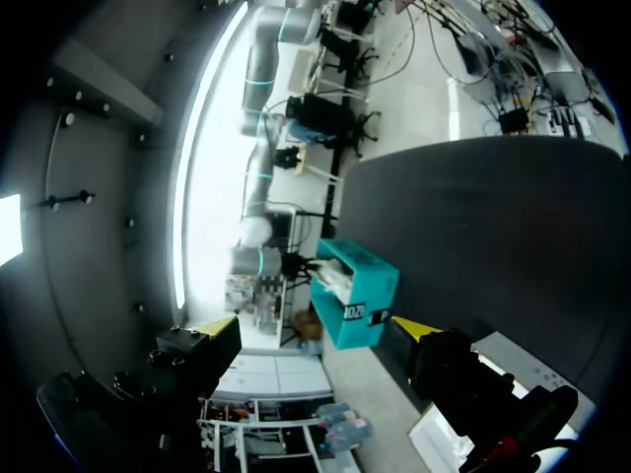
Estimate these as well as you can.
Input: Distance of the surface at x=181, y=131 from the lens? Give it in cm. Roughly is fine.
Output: 217cm
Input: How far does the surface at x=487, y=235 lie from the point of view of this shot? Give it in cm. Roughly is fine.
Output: 32cm
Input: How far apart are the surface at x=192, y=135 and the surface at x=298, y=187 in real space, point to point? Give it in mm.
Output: 1927mm
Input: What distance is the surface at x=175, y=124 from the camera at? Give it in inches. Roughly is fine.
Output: 89in
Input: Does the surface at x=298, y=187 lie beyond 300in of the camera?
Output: no
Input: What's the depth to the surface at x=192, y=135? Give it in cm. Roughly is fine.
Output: 242cm
